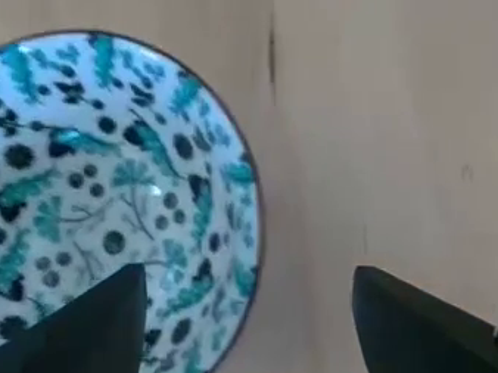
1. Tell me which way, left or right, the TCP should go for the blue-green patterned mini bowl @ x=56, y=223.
left
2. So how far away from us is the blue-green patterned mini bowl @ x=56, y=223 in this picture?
0.156 meters
